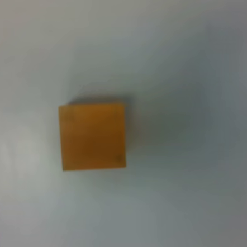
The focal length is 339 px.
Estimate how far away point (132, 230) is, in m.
0.24
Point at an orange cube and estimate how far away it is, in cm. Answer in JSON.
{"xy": [93, 136], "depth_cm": 20.0}
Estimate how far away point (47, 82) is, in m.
0.23
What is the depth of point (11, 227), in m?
0.24
